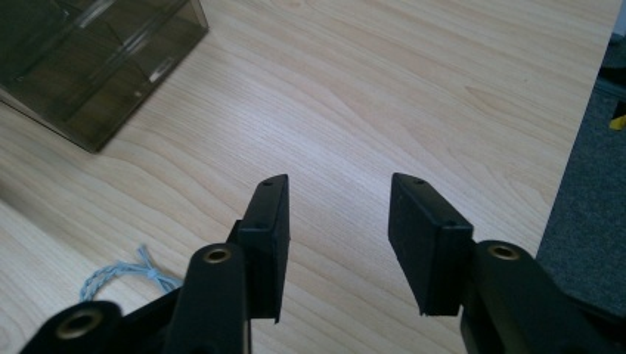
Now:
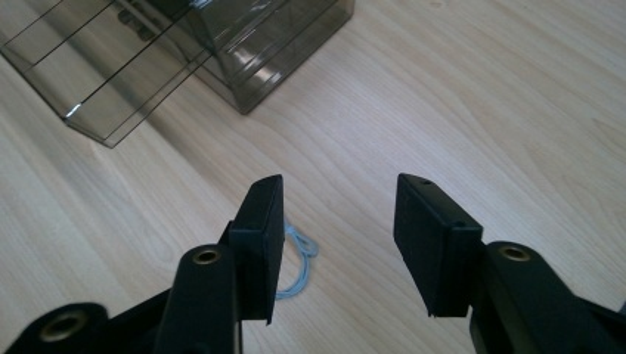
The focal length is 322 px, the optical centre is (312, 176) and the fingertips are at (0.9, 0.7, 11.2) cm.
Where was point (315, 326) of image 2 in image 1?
out of view
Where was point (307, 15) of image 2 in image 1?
[143, 28]
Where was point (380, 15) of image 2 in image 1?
[238, 23]
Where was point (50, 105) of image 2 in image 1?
out of view
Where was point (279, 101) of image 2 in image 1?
[135, 130]
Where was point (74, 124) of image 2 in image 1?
out of view
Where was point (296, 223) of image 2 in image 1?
[163, 262]
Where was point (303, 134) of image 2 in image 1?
[165, 161]
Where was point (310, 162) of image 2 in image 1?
[175, 191]
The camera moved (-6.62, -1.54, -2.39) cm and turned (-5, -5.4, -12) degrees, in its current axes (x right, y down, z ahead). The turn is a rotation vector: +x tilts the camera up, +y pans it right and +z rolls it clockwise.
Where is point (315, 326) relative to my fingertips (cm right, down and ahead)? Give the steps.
Match in image 1: out of view, so can't triangulate
Estimated depth ~ 20.5 cm
Right of the camera = (x - centre x) * depth / focal length = (315 - 312) * 20.5 / 322 = 0.2 cm
Down from the camera = (y - centre y) * depth / focal length = (326 - 176) * 20.5 / 322 = 9.5 cm
From the fingertips = (right, down, depth) - fingertips = (0.2, 9.5, 20.5) - (0.9, 0.7, 11.2) = (-0.7, 8.8, 9.3) cm
Between the fingers? no
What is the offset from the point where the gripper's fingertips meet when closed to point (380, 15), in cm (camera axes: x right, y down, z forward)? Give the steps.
Match in image 1: (238, 23)
Lens distortion: small
Corrected for the turn = (238, 23) rotated by (5, 5.4, 12) degrees = (304, -20)
Disparity in x = 304 - 380 = -76 px
Pixels from centre = 304 - 312 = -8 px
Depth = (focal length * move right - pixels from centre * move ahead) / disparity = (322 * (-6.62) - (-8) * (-2.39)) / (-76) = (-2131.64 - 19.12) / (-76) = -2150.76 / (-76) = 28.3 cm
Right of the camera ~ 6.0 cm
Down from the camera ~ -14.3 cm
From the fingertips = (right, down, depth) - fingertips = (6.0, -14.3, 28.3) - (0.9, 0.7, 11.2) = (5.1, -15.0, 17.1) cm
Between the fingers? no
